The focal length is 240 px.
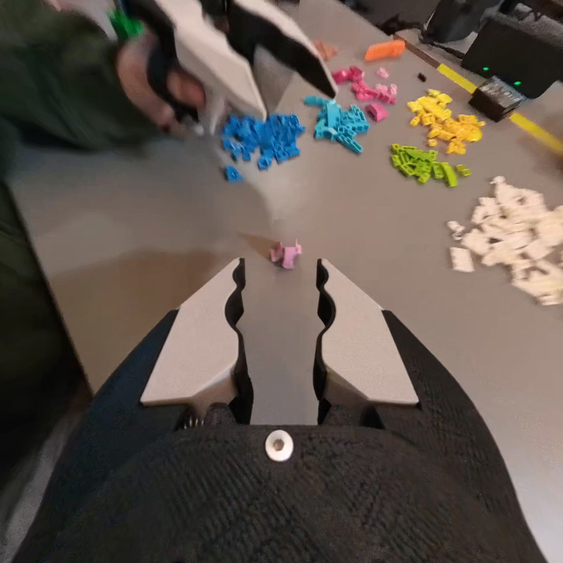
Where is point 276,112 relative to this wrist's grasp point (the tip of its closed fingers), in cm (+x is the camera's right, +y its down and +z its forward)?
(-0.5, -20.0, 14.6)

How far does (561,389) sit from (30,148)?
20.80 inches

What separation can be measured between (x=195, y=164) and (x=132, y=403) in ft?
0.83

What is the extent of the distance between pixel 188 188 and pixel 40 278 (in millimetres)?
148

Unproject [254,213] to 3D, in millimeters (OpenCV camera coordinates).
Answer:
(-26, -67, 234)

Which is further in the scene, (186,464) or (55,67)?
(55,67)

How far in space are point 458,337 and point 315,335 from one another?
0.398 ft

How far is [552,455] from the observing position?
0.17 metres

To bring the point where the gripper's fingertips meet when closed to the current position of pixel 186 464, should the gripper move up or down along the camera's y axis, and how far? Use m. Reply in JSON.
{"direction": "down", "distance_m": 0.050}

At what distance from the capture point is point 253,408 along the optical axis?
166mm

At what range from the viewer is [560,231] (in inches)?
9.80

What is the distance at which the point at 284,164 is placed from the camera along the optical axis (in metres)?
0.26

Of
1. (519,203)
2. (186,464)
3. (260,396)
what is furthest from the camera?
(519,203)

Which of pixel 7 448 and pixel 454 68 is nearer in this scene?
pixel 7 448

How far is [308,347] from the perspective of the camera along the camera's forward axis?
0.19 metres

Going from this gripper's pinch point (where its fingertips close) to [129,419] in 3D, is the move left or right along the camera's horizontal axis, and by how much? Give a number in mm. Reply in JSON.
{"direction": "left", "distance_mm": 37}

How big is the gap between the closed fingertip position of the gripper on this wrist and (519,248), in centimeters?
25.6

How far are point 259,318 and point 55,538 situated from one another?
6.02 inches

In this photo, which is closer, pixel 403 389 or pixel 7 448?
pixel 403 389

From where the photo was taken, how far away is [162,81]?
0.515 ft

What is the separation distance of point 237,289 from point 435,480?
8.5 centimetres

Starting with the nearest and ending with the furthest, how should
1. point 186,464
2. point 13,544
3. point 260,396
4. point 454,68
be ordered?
point 186,464
point 260,396
point 13,544
point 454,68

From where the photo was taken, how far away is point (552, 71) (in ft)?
1.09

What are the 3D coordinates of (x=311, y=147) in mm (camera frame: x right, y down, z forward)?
(35, -158, 279)

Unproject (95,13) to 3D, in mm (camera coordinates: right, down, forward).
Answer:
(-271, -390, 344)

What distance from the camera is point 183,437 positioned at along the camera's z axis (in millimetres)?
52

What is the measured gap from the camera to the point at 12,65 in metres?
0.18
